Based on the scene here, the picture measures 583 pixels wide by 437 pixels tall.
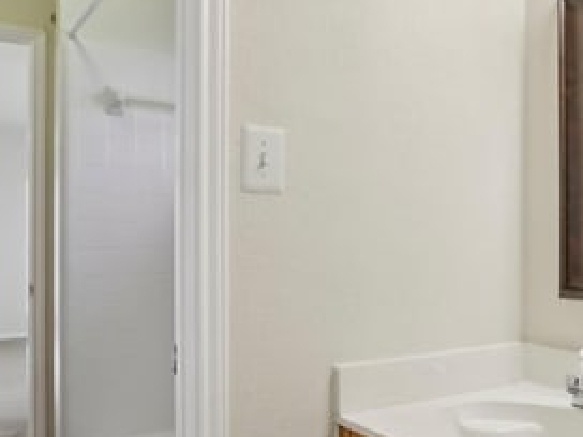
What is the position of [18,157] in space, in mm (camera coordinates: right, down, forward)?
(-3022, -674, 8035)

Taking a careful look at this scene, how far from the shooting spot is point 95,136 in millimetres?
2759

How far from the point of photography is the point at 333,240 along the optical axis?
1.31 m

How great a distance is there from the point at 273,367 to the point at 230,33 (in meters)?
0.63

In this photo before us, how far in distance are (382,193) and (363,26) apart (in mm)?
356

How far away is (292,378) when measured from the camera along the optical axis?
4.13 ft

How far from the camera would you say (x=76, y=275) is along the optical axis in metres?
2.70

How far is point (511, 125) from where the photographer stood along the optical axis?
155cm

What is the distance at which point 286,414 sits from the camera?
4.11 ft

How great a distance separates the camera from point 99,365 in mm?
2720

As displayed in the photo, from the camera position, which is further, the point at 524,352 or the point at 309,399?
the point at 524,352

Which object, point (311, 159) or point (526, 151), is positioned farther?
point (526, 151)

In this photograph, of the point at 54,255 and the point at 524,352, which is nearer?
the point at 524,352

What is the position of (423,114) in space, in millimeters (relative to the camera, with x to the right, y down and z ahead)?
(305, -236, 1424)

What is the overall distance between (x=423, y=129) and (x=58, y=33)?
6.44 feet

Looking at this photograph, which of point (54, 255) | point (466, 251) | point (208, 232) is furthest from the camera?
point (54, 255)

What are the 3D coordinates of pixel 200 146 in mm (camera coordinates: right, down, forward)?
(-155, -128, 1217)

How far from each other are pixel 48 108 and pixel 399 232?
238cm

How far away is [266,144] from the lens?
1.25m

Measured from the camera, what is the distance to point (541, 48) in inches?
60.5

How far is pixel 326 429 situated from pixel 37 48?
8.71 feet

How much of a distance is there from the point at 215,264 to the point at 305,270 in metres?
0.18

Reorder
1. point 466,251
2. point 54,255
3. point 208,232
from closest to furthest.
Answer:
point 208,232
point 466,251
point 54,255
